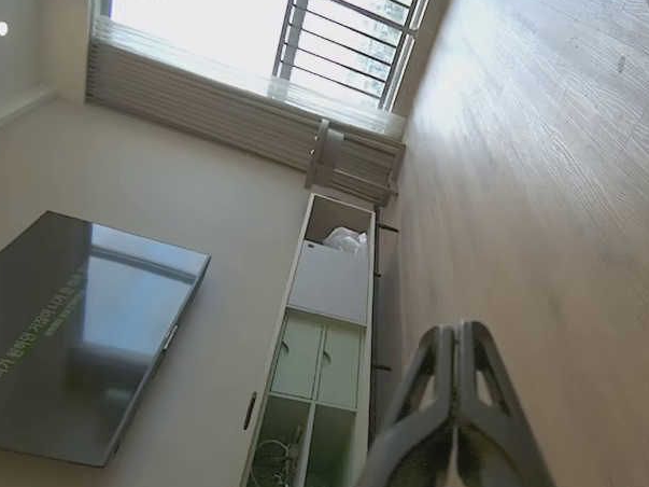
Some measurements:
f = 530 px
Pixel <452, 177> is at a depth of 2.00 meters.
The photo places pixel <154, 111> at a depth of 3.59 meters.
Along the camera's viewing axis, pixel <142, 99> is 3.56 meters out.
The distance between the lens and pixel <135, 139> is 3.47 meters.
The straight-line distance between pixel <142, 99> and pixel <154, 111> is 0.09 meters.
